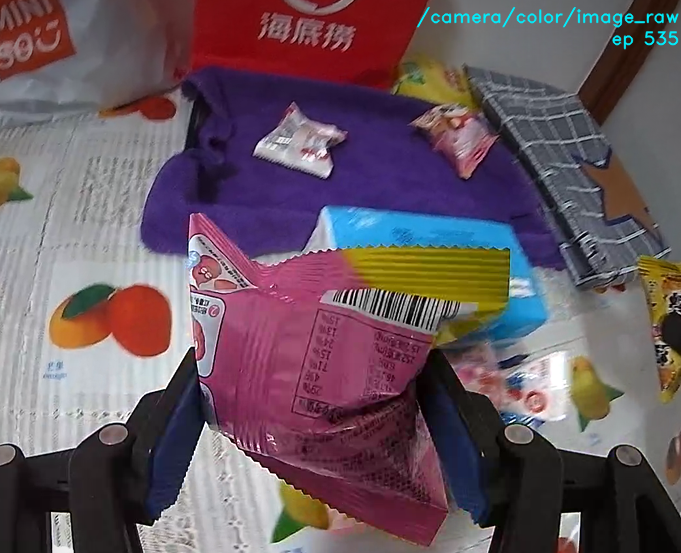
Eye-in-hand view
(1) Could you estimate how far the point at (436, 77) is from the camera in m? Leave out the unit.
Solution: 0.466
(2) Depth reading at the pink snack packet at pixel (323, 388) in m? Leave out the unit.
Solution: 0.092
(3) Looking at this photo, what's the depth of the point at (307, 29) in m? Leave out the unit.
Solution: 0.342
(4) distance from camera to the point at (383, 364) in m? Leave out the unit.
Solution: 0.095
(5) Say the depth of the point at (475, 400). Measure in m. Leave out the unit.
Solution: 0.087
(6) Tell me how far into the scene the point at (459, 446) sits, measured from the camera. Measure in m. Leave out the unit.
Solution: 0.080
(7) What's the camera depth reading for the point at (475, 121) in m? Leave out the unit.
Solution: 0.394
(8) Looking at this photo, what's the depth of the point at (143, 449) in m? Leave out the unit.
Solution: 0.068
